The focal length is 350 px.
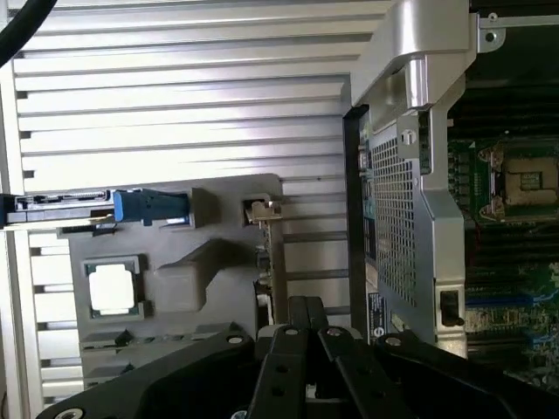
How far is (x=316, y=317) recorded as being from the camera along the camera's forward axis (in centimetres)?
13.1

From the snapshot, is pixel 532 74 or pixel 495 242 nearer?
pixel 532 74

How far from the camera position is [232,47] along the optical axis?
0.34m

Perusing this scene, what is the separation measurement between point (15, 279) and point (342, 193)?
1.159 feet

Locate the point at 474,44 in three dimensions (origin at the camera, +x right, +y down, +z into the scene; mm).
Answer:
(104, -90, 181)

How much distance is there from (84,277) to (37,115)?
0.17 m

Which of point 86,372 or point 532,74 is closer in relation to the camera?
point 532,74

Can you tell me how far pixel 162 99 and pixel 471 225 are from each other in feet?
1.09

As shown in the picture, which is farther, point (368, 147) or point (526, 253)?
point (526, 253)

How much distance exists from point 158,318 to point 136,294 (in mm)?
34

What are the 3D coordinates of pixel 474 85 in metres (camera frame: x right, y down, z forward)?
(0.185, -0.122, 0.322)

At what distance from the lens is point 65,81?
34.6 centimetres

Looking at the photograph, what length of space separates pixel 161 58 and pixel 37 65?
0.13 m

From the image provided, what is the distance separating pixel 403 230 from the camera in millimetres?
231

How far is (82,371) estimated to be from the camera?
355 mm

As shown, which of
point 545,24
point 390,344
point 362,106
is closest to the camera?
point 390,344

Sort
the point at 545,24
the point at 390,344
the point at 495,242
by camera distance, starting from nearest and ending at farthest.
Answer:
the point at 390,344
the point at 545,24
the point at 495,242

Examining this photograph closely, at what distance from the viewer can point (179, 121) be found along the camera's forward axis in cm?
35.0

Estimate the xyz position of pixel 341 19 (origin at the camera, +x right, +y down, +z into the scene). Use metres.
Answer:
(0.063, -0.195, 0.342)

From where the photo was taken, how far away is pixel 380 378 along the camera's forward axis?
0.267ft

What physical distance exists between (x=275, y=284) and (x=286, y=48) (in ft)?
0.77

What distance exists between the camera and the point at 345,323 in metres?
0.35

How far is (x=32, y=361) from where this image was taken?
1.173 ft
